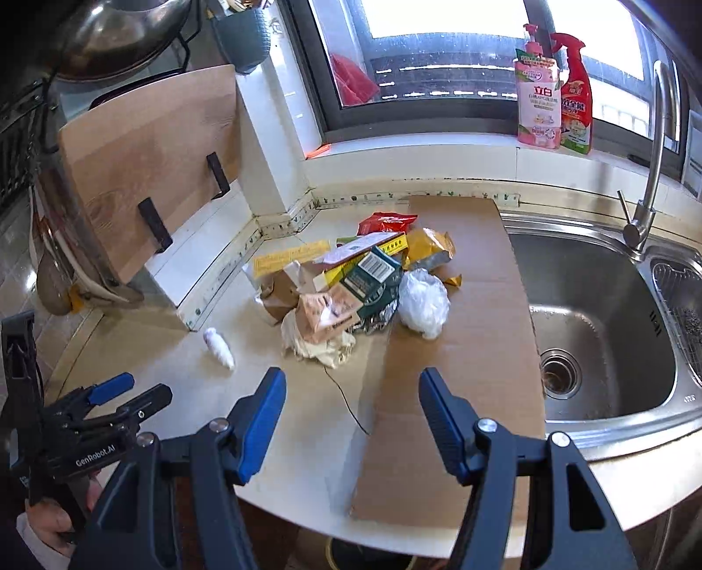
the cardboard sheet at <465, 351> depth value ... 252 millimetres
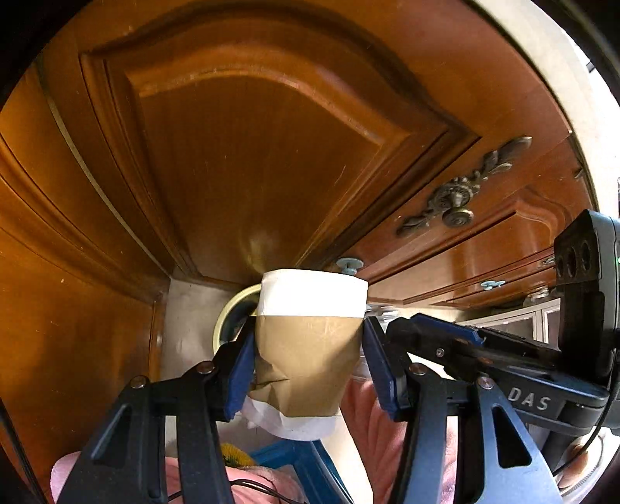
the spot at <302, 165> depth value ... 165 millimetres
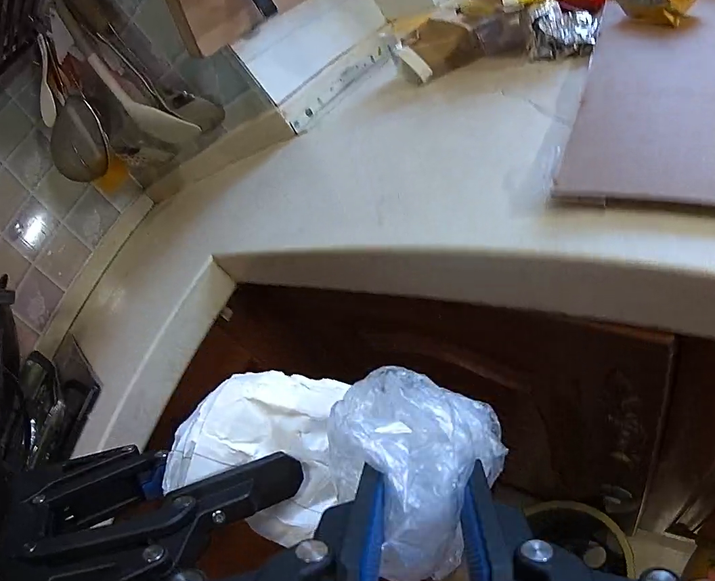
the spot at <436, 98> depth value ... 316 millimetres
